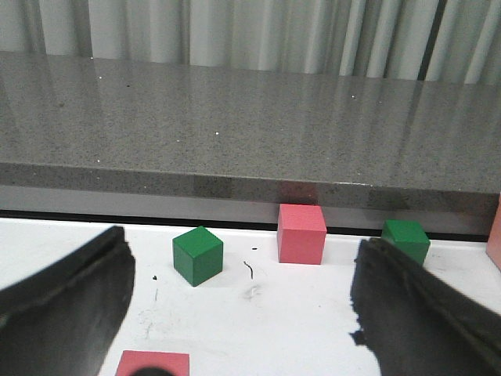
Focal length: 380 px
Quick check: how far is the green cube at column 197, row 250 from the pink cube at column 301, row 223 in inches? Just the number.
5.8
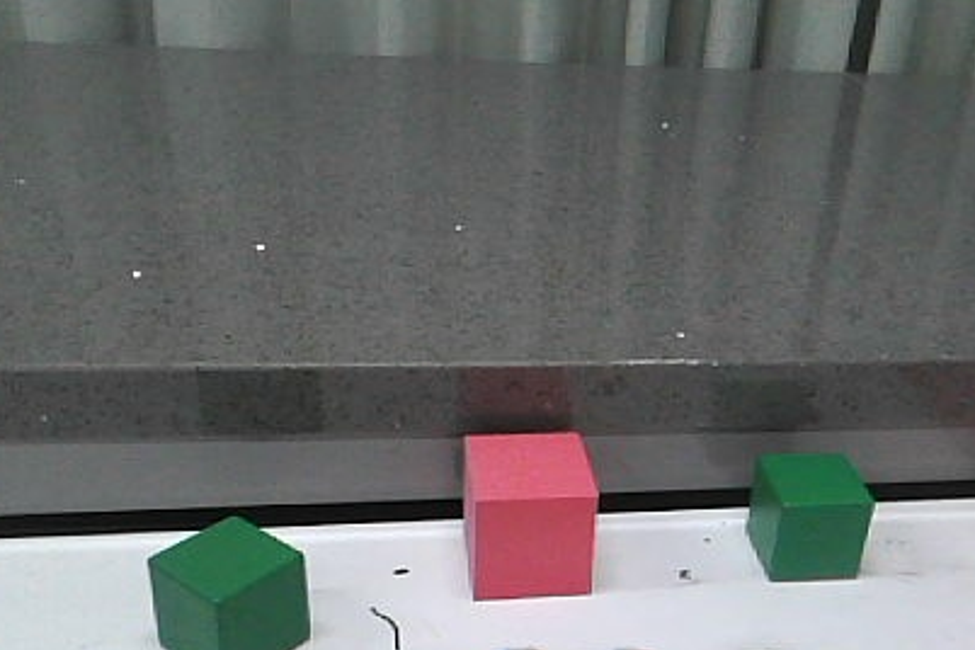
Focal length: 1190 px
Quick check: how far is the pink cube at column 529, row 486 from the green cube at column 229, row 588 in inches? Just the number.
5.8
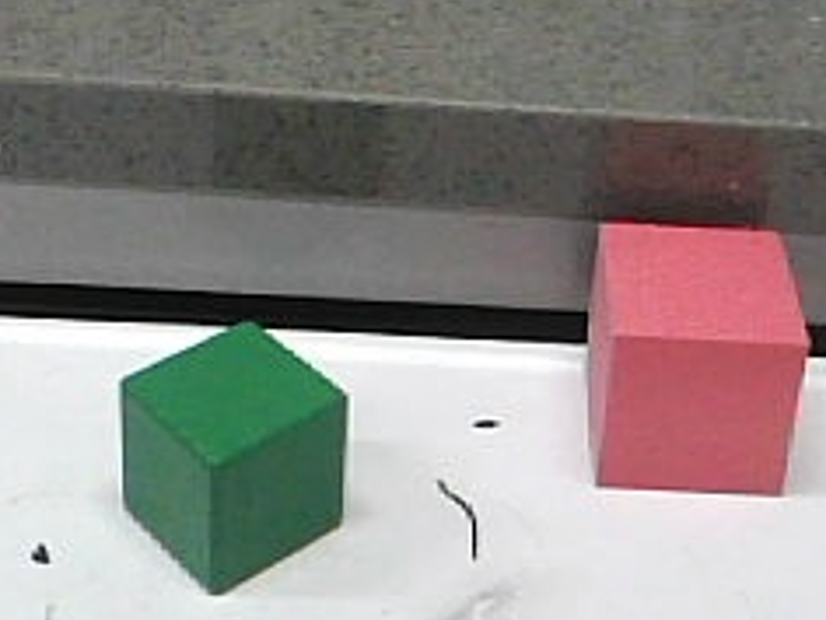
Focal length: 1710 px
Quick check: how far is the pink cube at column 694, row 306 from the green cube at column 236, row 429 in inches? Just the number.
5.8
